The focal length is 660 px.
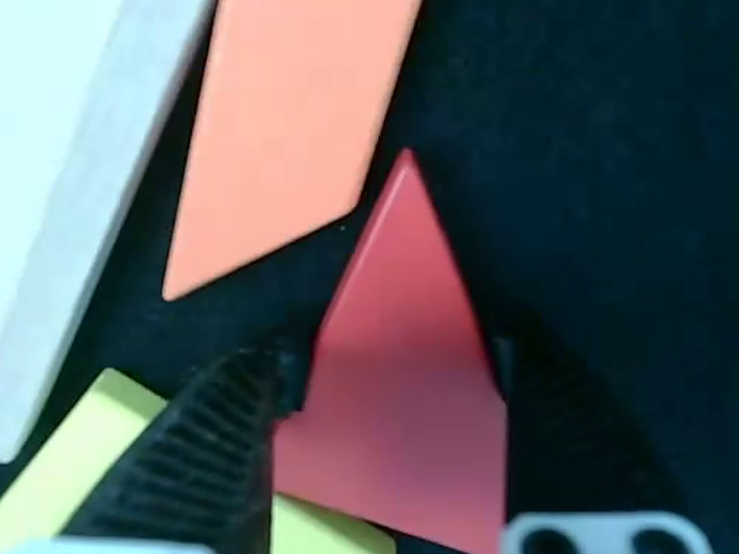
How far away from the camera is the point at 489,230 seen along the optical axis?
109mm

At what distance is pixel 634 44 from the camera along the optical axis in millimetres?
95

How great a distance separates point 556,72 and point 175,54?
5.6 cm

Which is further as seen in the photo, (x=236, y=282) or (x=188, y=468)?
(x=236, y=282)

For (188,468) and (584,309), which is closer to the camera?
(188,468)

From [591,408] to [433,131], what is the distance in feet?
0.158

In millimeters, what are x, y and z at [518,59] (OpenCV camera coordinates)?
(22, -32, 96)

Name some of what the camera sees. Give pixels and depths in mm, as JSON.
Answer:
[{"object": "yellow triangle", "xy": [66, 490], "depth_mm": 130}, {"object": "red triangle", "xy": [405, 270], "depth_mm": 110}, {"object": "orange parallelogram", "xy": [301, 107], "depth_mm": 93}]

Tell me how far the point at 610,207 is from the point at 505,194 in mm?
17

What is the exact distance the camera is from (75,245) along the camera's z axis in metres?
0.109

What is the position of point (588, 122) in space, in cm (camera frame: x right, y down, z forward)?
(3.3, -2.4, 10.0)

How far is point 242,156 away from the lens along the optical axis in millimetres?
96

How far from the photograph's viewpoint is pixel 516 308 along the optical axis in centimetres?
11.6

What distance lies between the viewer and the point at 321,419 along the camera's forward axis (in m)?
0.124

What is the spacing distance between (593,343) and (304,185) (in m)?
0.059

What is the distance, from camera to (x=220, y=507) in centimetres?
8.7

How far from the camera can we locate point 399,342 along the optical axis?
0.380 ft
